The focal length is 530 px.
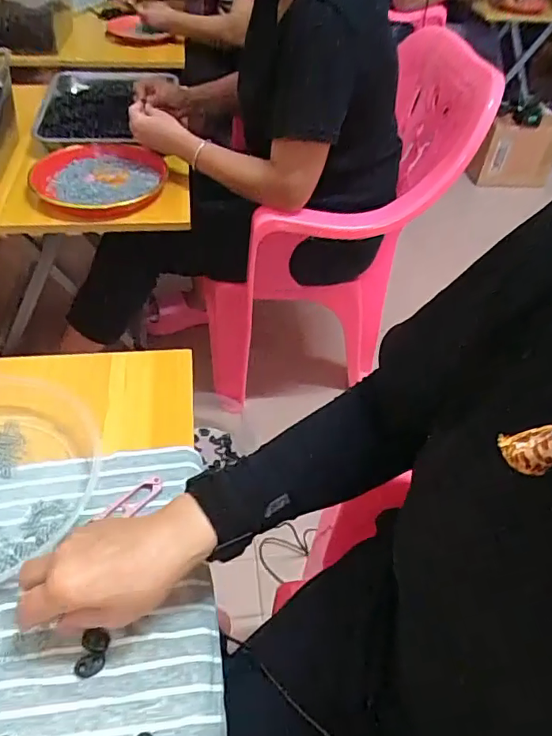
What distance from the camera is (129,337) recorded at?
122.9cm

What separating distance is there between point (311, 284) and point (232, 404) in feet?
1.107

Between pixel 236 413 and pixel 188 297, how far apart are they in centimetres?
35.9

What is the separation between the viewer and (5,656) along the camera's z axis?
16.25 inches

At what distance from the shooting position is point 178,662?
1.368 ft

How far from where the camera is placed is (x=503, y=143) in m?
2.003

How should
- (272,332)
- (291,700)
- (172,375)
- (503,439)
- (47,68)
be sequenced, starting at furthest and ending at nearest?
(47,68)
(272,332)
(172,375)
(291,700)
(503,439)

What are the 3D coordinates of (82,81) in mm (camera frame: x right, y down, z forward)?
(-448, -663, 1240)

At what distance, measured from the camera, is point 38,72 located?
148.3 cm

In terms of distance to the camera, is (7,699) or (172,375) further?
(172,375)

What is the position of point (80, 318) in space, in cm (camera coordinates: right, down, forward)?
(-40.8, -10.3, 111.3)

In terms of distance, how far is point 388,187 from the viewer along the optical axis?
102.9cm

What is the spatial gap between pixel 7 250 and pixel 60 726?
89.8 centimetres

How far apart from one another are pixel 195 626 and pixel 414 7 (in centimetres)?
226.5

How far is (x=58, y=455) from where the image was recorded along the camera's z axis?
1.801 ft

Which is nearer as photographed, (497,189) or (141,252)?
(141,252)

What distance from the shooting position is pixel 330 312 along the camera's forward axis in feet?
3.874

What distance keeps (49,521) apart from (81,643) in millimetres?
118

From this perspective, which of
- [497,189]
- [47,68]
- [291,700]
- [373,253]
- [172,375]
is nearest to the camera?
[291,700]

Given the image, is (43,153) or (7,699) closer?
(7,699)

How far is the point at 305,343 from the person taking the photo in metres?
1.246

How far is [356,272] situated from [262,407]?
0.379m

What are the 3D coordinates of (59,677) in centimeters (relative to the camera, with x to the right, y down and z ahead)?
(-16.4, 23.5, 40.5)
